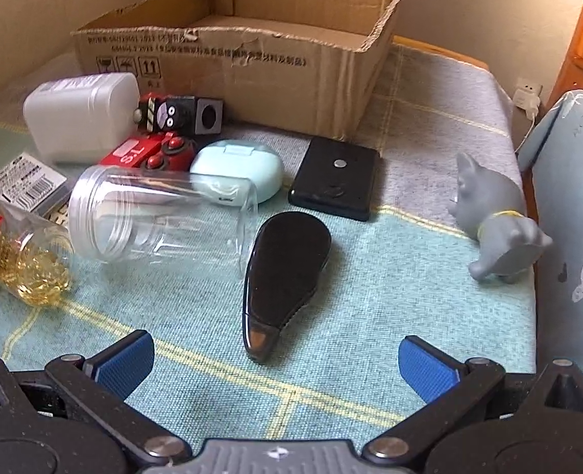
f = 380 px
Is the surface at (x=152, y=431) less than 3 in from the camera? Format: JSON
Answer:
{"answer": true}
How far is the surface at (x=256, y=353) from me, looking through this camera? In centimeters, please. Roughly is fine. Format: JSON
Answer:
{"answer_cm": 16}
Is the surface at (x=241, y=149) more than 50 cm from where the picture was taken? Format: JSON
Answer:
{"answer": false}
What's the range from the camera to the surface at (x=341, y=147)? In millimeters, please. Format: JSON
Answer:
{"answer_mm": 261}
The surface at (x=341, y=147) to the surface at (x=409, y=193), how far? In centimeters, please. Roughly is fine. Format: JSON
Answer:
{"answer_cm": 6}
